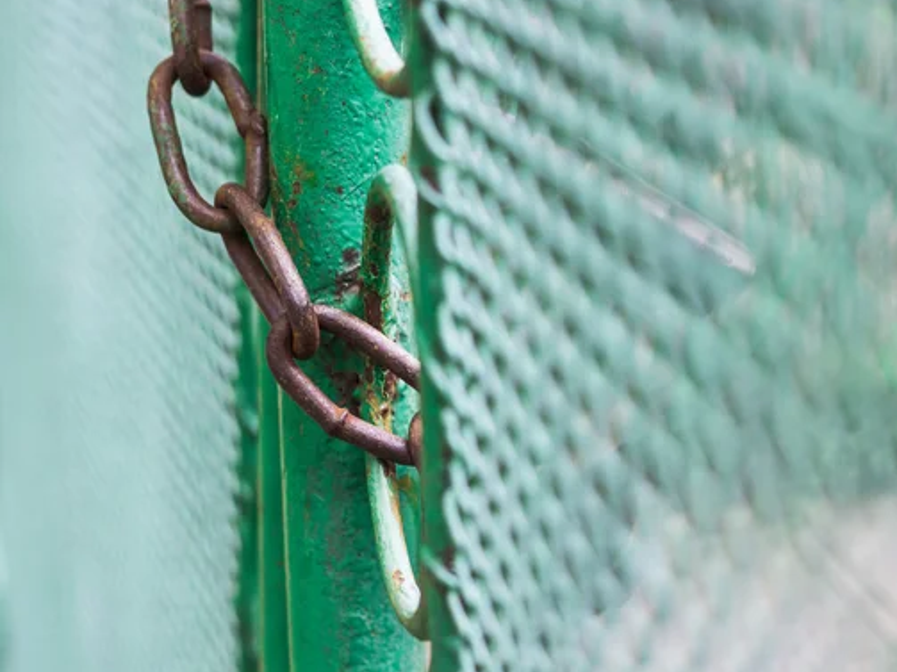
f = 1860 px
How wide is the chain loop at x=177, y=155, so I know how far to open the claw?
Probably around 2.5 cm.

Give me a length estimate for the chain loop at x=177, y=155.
Around 4.1 cm, longest side.

